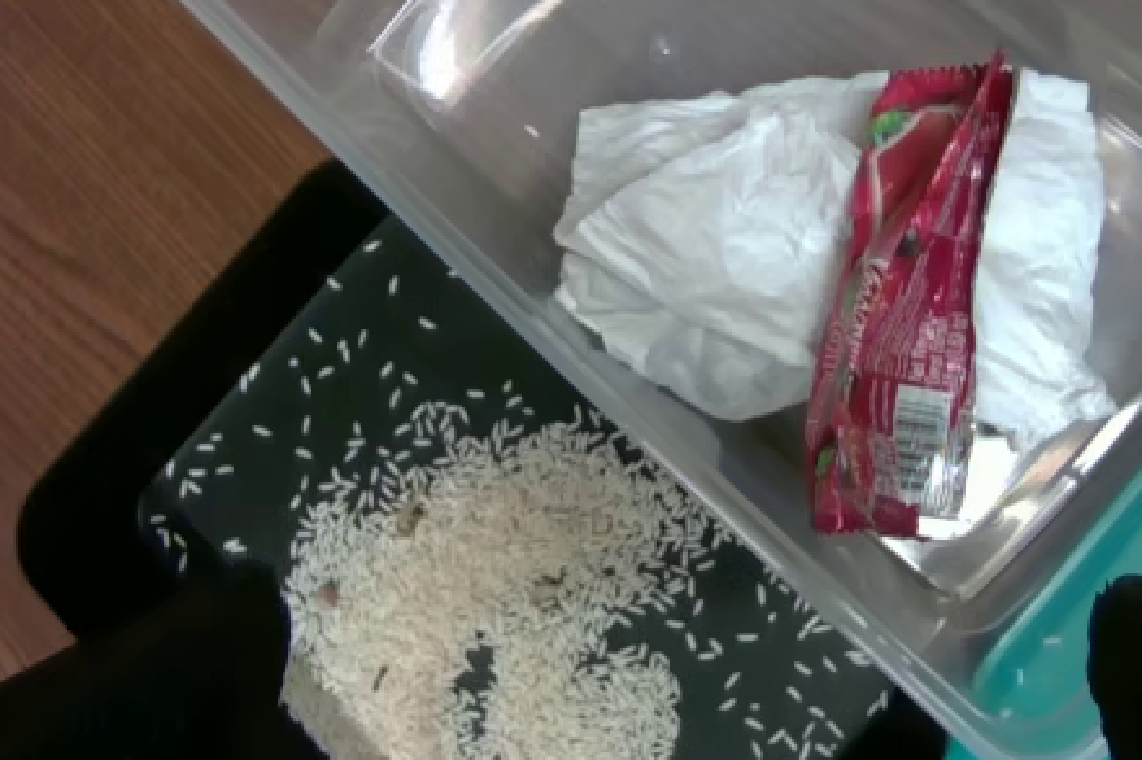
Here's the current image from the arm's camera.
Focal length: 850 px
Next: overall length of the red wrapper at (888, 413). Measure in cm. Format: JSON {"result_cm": 12.6}
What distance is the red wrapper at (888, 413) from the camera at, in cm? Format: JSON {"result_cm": 23.9}
